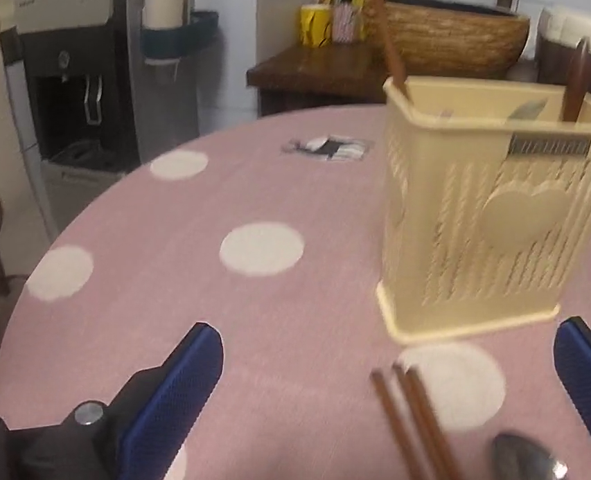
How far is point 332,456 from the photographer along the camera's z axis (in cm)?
20.7

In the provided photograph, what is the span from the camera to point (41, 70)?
740 mm

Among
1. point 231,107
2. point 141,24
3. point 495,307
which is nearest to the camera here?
point 495,307

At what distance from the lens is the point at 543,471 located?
0.542 feet

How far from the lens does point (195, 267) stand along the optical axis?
339 mm

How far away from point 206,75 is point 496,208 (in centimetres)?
88.7

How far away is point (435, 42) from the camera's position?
27.85 inches

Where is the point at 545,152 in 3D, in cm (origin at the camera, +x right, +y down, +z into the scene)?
(12.3, -4.3, 18.1)

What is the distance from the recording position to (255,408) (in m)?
0.235

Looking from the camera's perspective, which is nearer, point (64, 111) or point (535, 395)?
point (535, 395)

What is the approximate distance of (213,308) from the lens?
0.302 metres

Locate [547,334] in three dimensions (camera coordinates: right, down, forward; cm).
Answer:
(17.3, 7.1, 25.6)

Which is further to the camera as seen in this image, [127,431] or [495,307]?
[495,307]

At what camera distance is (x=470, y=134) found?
0.175 meters

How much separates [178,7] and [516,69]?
0.762 meters

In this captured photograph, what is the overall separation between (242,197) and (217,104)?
0.636 metres

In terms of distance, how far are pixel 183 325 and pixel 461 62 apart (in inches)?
27.96

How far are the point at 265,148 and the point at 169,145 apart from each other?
48.9cm

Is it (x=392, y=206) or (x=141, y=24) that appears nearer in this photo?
(x=392, y=206)

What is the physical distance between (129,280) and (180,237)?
66 mm

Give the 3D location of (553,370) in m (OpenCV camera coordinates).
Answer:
(0.163, 0.090, 0.231)

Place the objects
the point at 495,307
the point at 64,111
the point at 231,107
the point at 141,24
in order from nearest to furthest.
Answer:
the point at 495,307
the point at 141,24
the point at 64,111
the point at 231,107

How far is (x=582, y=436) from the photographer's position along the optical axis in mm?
189
